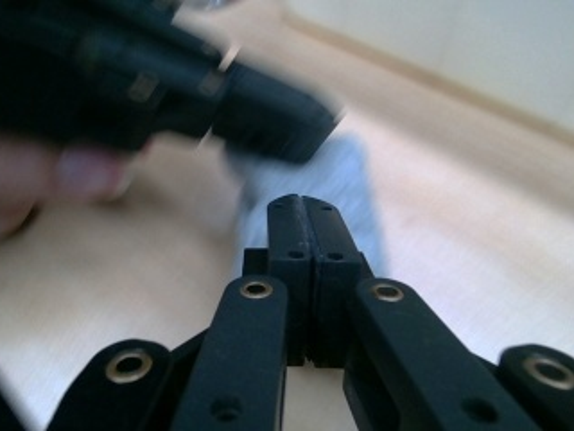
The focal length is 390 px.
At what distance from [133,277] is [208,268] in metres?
0.028

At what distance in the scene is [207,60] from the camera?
0.412 feet

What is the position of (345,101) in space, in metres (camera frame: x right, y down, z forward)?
(0.029, -0.057, 0.197)

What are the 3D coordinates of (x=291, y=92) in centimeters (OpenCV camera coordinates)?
(0.1, -3.5, 11.2)

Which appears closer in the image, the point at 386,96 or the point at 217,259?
the point at 217,259

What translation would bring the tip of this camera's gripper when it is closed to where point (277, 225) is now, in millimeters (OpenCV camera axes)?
(-5, -4, -30)

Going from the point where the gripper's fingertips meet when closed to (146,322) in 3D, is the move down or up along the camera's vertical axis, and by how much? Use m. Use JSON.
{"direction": "down", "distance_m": 0.030}

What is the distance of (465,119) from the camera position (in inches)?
7.44

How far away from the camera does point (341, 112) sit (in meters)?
0.192

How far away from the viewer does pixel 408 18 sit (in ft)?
0.619

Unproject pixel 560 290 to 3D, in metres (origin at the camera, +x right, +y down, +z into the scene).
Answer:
(0.095, 0.026, 0.140)

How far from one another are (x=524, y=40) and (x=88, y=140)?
0.556 feet

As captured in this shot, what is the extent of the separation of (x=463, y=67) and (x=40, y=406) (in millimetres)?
218

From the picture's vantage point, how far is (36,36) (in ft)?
0.247

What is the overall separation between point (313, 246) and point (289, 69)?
16.0 centimetres

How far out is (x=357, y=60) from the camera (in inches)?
8.50

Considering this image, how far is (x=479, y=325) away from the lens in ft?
0.436

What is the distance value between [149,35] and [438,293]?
12.9 cm

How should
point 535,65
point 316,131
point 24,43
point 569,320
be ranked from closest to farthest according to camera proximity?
point 24,43
point 316,131
point 569,320
point 535,65

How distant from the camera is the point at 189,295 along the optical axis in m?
0.138

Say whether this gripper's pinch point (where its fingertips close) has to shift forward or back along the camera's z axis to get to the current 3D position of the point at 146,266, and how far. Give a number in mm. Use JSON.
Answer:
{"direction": "forward", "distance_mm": 32}

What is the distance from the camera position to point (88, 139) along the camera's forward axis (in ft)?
0.298

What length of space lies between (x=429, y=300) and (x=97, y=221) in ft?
0.429

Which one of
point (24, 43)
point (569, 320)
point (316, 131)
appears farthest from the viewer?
point (569, 320)

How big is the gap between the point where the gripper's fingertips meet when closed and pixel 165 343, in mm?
59

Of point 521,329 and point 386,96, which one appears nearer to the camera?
point 521,329

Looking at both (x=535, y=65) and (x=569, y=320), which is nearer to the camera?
(x=569, y=320)
